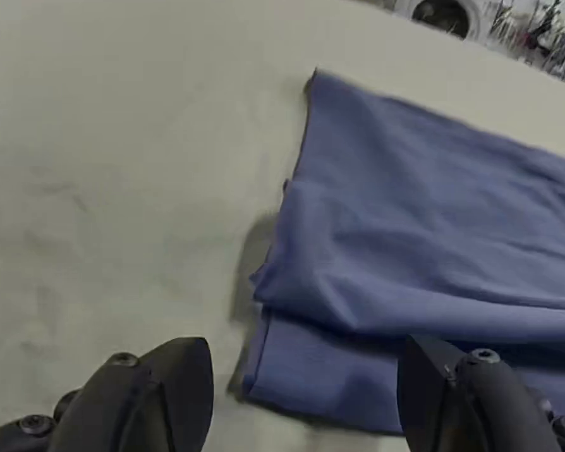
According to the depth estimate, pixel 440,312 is 6 inches from the camera.
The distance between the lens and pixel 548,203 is 9 inches.
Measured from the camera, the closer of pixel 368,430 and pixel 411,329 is pixel 368,430.
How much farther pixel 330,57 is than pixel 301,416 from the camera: 10 inches.
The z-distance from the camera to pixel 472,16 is 63 inches.
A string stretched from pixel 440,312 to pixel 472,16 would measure 84 inches.
